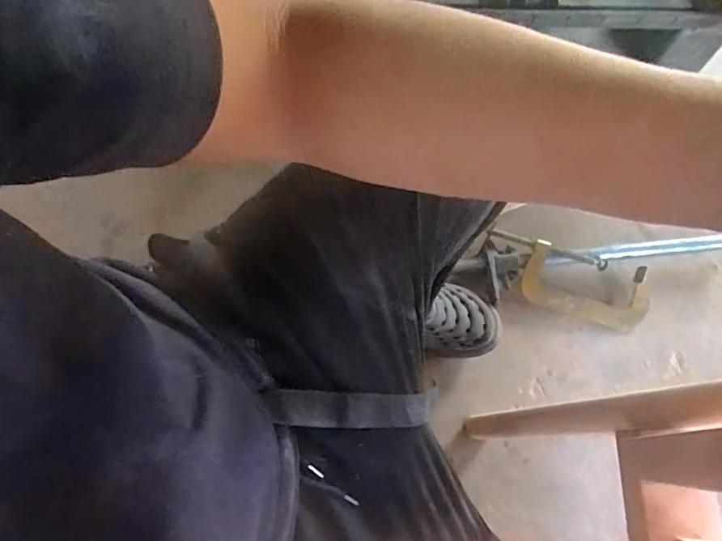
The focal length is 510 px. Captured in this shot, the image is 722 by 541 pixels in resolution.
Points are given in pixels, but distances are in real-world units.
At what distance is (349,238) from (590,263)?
0.57 meters

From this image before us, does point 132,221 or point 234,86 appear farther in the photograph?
point 132,221

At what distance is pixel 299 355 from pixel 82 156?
0.27 m

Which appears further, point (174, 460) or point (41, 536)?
point (174, 460)

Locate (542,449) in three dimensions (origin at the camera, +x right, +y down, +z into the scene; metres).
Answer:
(0.270, 0.267, 0.754)

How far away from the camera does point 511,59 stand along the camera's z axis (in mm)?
209

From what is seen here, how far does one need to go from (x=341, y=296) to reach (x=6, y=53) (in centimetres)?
28.9

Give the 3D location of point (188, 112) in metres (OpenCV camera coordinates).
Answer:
(-0.077, -0.070, 0.226)

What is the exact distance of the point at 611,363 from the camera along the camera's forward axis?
2.690 feet

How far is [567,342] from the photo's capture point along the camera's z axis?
2.717ft

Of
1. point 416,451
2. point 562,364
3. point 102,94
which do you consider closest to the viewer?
point 102,94

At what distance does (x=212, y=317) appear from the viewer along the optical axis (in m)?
0.43

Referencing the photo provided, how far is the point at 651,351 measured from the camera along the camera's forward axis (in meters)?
0.82

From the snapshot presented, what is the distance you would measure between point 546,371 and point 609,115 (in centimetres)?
68.5

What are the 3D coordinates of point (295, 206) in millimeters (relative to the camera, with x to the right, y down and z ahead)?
(-54, -53, 418)

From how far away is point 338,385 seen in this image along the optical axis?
0.46 metres

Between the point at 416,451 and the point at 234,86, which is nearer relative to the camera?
the point at 234,86

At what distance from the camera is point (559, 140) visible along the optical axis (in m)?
0.22

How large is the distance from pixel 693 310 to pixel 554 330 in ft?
0.80

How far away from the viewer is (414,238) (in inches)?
15.63

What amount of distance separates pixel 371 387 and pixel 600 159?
1.007 ft

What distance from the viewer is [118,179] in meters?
0.84

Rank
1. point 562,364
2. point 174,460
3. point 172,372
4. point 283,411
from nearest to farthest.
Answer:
1. point 174,460
2. point 172,372
3. point 283,411
4. point 562,364
